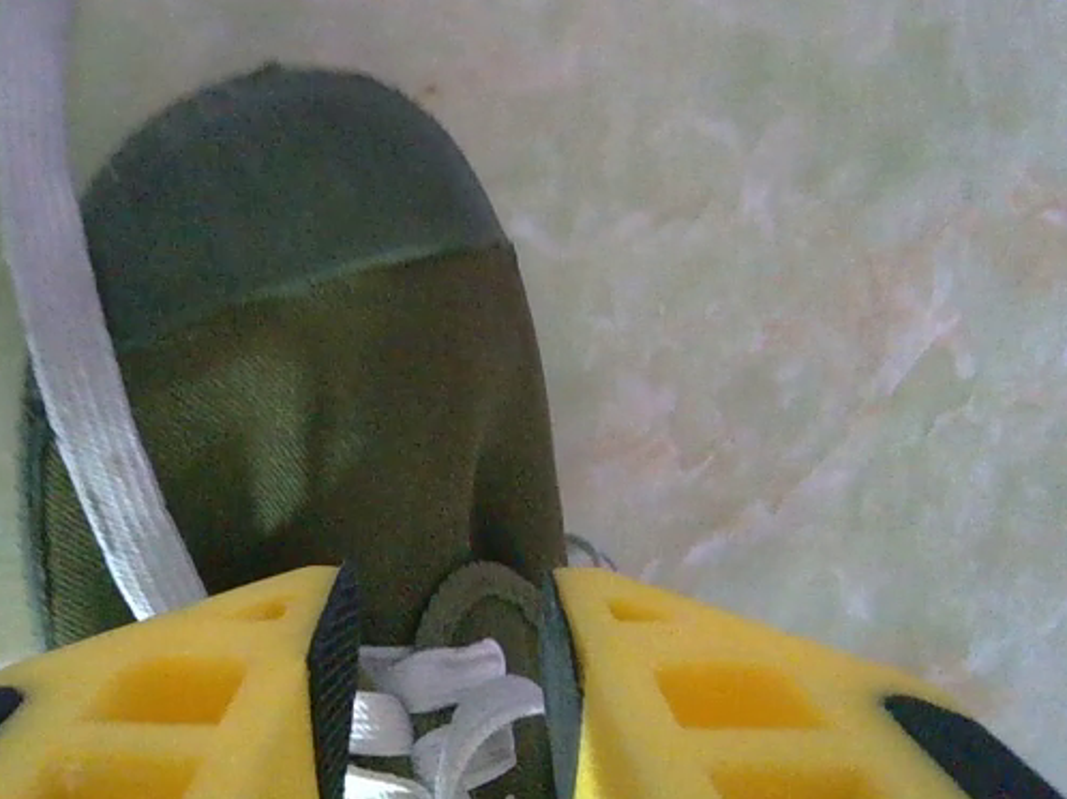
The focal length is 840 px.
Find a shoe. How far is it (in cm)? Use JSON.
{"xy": [303, 260], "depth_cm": 14.3}
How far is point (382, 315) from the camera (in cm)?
14.9
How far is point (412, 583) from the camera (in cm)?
14.6
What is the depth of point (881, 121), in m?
0.271
